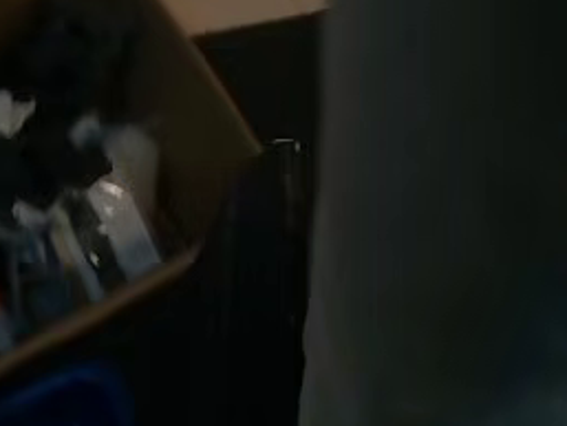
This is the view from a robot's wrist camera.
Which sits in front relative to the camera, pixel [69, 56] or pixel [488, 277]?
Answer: Looks like pixel [488, 277].
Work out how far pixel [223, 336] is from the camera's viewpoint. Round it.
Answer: Around 3 inches.
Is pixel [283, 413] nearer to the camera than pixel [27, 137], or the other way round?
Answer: That would be pixel [283, 413].
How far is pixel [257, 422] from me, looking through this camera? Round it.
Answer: I'd say 3 inches.
